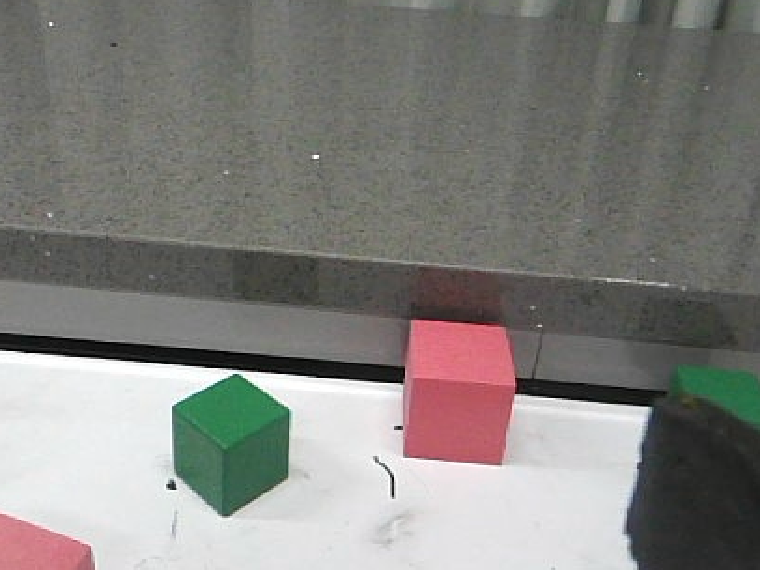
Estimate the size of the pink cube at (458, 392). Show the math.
Actual span ~ 8.2 cm
Edge pixels: (453, 460), (464, 324)
Span in the image = sqrt((464 - 453)**2 + (460 - 324)**2) = 136 px
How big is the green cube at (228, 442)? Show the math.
Actual span ~ 7.4 cm
Edge pixels: (177, 475), (284, 407)
Span in the image = sqrt((284 - 177)**2 + (475 - 407)**2) = 127 px
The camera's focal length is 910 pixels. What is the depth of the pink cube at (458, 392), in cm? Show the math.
Distance = focal length * actual span / span in the image = 910 * 8.2 / 136 = 54.9 cm
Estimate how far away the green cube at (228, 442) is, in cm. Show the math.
Distance = focal length * actual span / span in the image = 910 * 7.4 / 127 = 53.0 cm
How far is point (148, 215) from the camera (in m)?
0.608
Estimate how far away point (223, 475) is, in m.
0.487
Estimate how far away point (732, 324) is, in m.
0.570
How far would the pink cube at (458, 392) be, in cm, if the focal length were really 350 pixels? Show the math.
Distance = focal length * actual span / span in the image = 350 * 8.2 / 136 = 21.1 cm
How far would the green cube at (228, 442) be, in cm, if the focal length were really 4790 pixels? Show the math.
Distance = focal length * actual span / span in the image = 4790 * 7.4 / 127 = 279.1 cm
